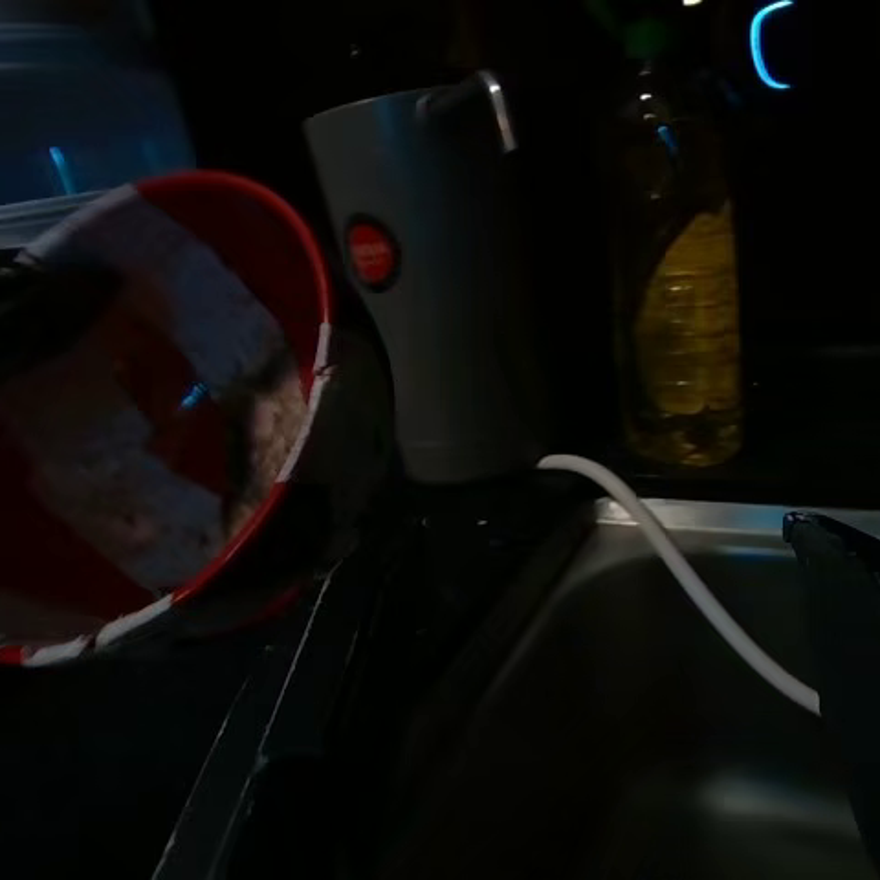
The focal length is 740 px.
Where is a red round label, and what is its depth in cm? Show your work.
Pixel: (371, 246)
Endpoints: (373, 222), (373, 286)
Apparent size = 286 − 222 = 64 px
Physical size ≈ 3.7 cm
Depth = focal length × physical size / apparent size = 740 × 3.7 / 64 = 42.8 cm
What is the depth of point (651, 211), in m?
0.439
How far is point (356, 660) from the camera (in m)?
0.075
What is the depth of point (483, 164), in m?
0.429
